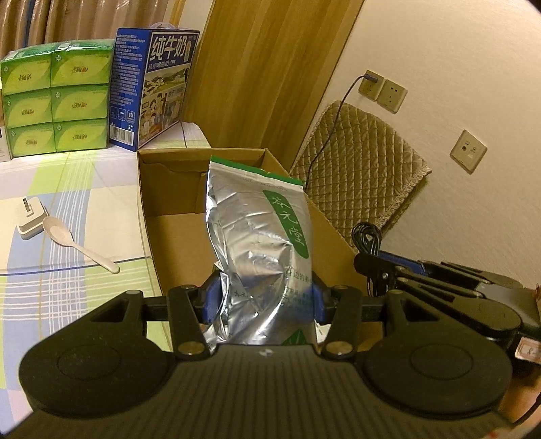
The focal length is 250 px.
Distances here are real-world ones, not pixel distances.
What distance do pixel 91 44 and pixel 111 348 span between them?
0.544 m

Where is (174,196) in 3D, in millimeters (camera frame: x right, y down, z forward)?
(-148, -30, 393)

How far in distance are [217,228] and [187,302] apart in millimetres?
64

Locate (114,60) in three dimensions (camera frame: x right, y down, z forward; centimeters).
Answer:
(-31.7, -32.4, 38.5)

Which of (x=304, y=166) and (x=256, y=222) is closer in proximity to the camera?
(x=256, y=222)

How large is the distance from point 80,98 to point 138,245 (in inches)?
13.54

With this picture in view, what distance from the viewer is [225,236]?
141 millimetres

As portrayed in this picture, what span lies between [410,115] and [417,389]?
78.1 centimetres

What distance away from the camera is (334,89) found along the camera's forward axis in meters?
0.839

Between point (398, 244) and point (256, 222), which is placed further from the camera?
point (398, 244)

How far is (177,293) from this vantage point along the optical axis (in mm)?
94

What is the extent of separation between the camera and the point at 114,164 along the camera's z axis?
0.466 meters

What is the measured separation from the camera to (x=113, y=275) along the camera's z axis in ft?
0.992

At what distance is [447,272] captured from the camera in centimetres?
16.1

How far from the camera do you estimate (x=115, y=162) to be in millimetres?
471

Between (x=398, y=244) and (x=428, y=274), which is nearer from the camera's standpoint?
(x=428, y=274)

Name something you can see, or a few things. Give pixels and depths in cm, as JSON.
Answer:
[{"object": "matt brown cardboard box", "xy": [176, 233], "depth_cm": 39.3}, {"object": "smooth plastic spoon", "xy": [57, 231], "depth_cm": 29.4}]

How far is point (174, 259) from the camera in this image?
14.06 inches
